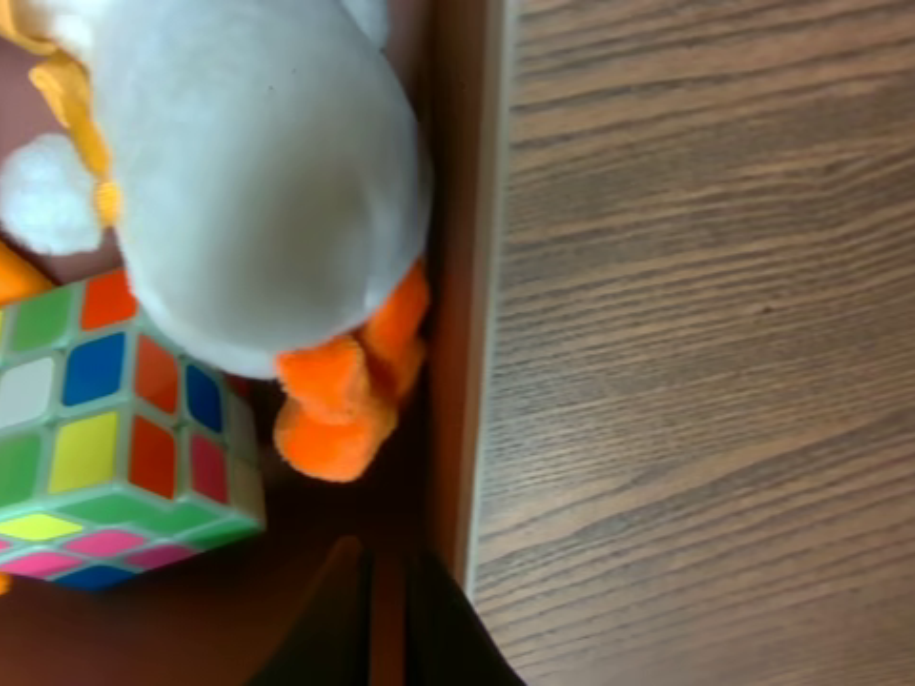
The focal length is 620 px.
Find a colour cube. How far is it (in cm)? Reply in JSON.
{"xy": [88, 477], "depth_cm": 12.0}
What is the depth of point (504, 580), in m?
0.231
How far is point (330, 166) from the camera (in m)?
0.111
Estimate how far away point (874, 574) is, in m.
0.236
